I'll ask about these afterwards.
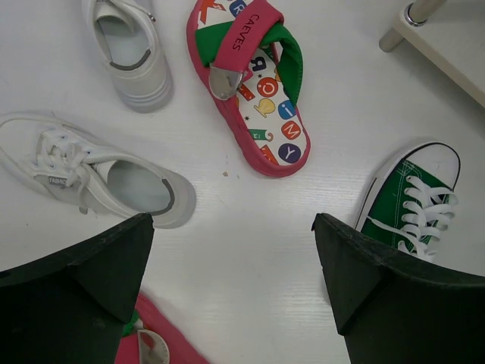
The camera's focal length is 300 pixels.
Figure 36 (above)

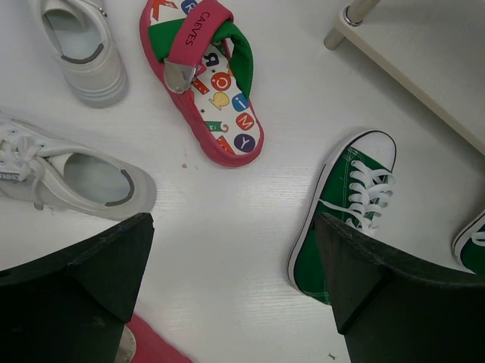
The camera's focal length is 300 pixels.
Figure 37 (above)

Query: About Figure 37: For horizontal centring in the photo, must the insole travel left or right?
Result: right
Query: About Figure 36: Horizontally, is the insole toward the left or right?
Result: left
